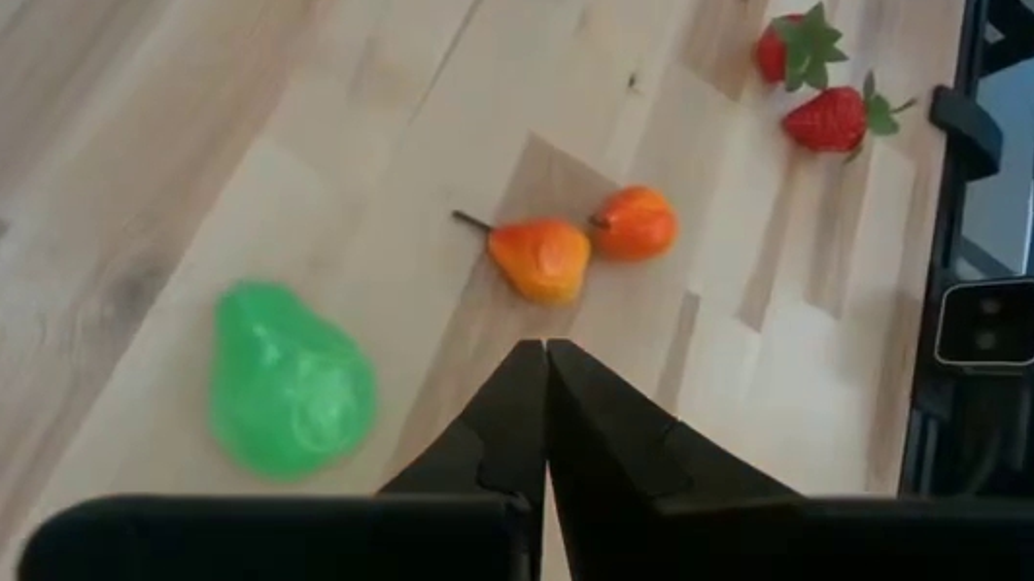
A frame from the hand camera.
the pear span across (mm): 49
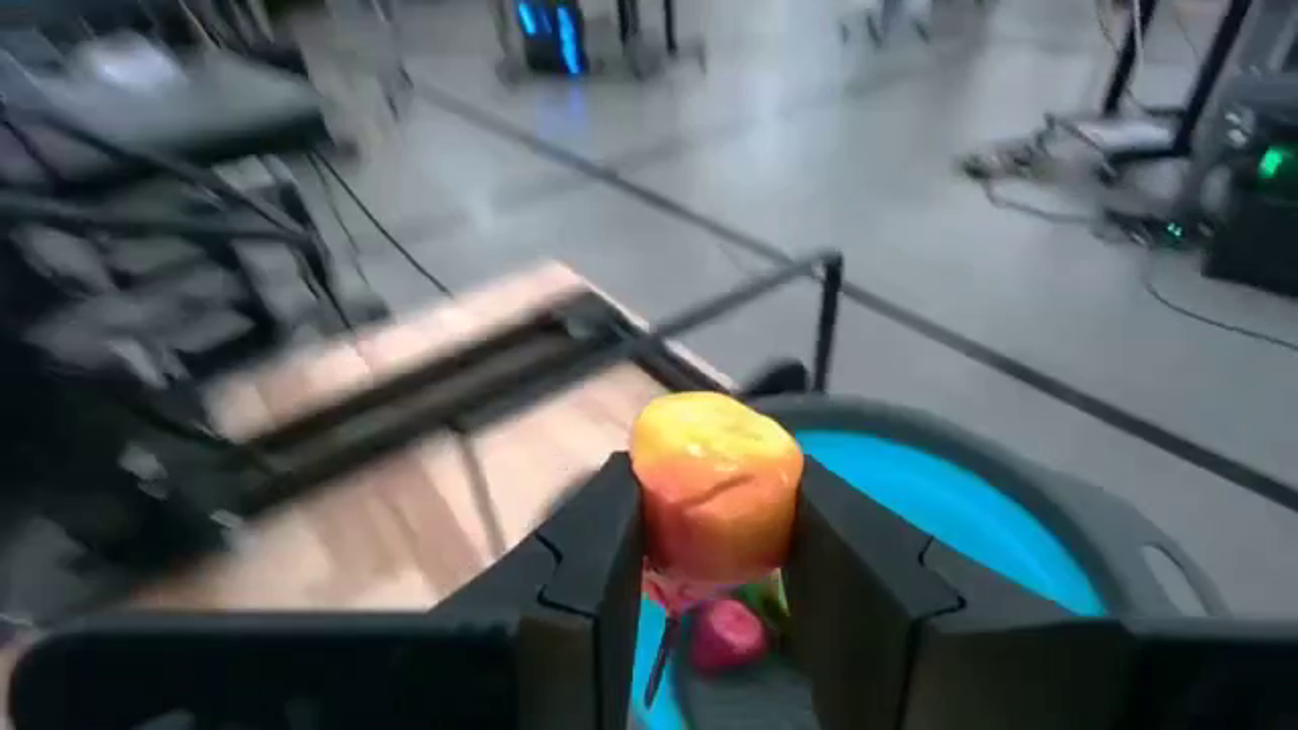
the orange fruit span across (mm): 22
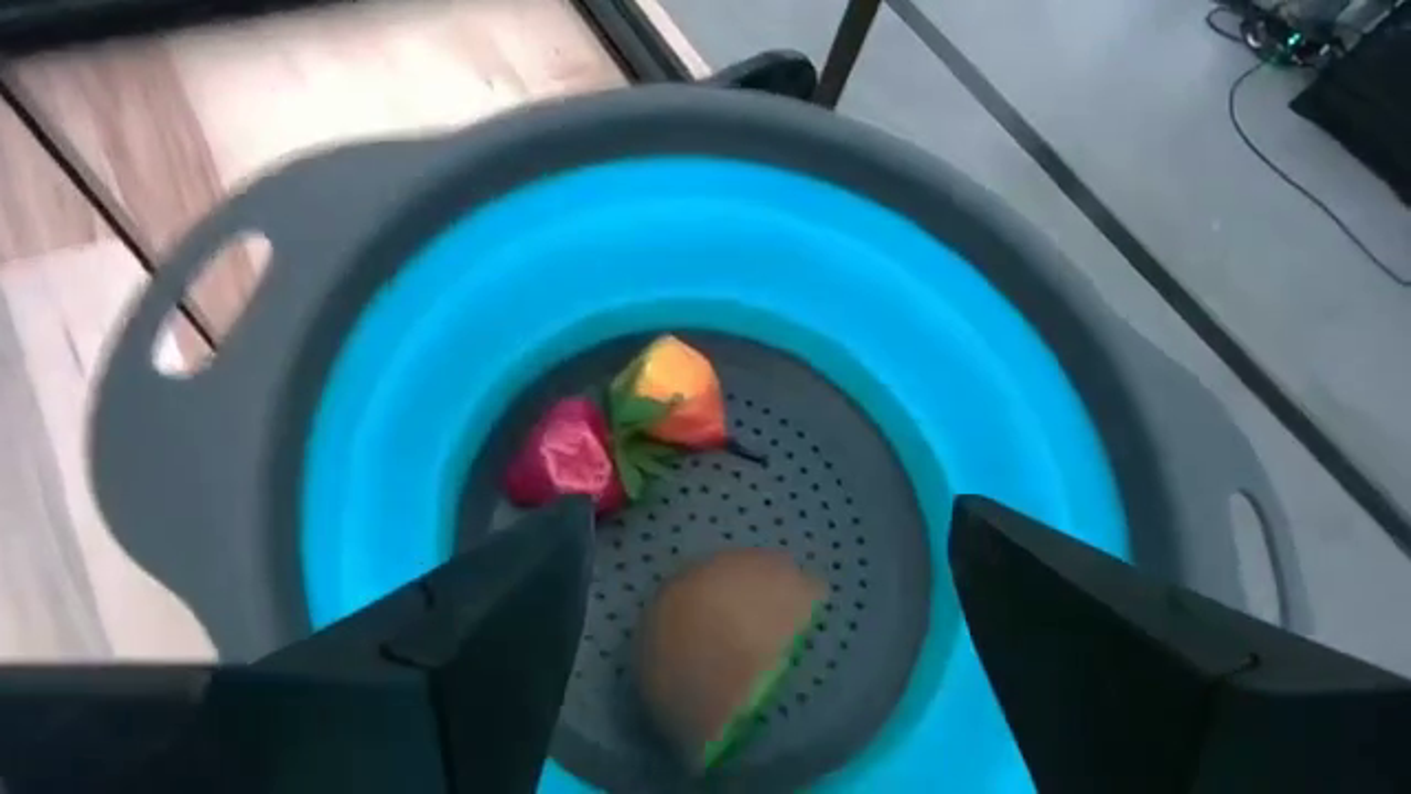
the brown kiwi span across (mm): 51
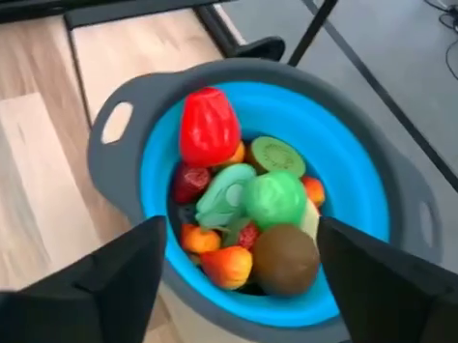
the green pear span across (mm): 47
